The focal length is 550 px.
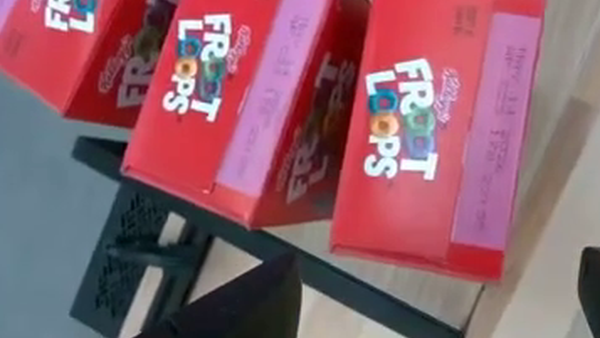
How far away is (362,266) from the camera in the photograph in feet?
0.85

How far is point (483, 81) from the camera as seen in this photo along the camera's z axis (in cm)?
12.3

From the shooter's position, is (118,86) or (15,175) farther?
(15,175)

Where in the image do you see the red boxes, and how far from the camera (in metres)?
(432,118), 0.126 metres

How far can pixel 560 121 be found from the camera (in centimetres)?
36.0

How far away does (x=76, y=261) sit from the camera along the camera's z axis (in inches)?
62.99

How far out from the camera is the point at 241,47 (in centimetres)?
14.8

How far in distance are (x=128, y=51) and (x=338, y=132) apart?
2.71 inches

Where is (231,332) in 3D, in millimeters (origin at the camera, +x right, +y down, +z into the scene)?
(-9, 22, 74)

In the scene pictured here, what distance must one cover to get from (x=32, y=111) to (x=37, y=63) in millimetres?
1656

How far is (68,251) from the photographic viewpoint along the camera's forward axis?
161.4cm

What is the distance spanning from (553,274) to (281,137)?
29.2 cm

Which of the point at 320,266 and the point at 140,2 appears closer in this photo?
the point at 140,2

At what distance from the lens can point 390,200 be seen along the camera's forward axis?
0.423 feet

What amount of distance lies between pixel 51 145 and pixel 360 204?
1.68 meters

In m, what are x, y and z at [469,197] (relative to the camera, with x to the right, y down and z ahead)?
(0.040, 0.007, 0.123)

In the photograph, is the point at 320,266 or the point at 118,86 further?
the point at 320,266

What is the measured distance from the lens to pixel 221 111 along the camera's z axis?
0.15 meters
